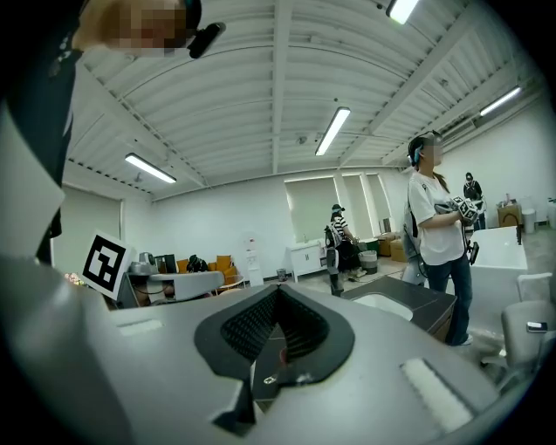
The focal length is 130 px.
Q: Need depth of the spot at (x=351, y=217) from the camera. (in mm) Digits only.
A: 3375
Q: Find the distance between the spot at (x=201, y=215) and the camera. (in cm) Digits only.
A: 317.6
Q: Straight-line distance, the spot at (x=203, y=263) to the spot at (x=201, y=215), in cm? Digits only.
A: 124.5
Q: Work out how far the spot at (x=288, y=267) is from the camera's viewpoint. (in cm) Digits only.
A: 313.4
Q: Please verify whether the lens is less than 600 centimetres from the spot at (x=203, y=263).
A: yep
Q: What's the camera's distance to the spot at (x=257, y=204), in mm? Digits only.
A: 3264
